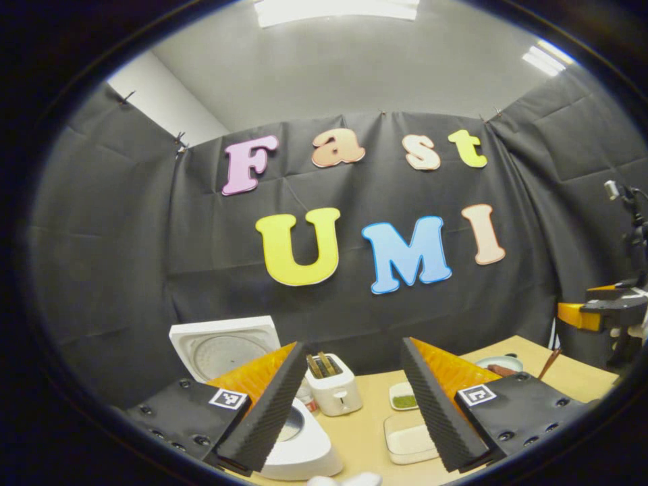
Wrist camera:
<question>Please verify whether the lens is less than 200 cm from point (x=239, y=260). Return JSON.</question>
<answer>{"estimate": true}</answer>
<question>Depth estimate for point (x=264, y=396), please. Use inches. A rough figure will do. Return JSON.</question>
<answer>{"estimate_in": 3}</answer>
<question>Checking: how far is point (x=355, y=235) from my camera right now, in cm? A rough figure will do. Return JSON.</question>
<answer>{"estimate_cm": 88}</answer>
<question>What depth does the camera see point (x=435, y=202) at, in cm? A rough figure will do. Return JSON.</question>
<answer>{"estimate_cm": 87}</answer>
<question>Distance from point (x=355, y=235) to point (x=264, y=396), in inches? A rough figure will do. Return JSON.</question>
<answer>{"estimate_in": 33}</answer>
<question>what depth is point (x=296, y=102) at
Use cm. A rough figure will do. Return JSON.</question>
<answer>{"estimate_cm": 185}</answer>
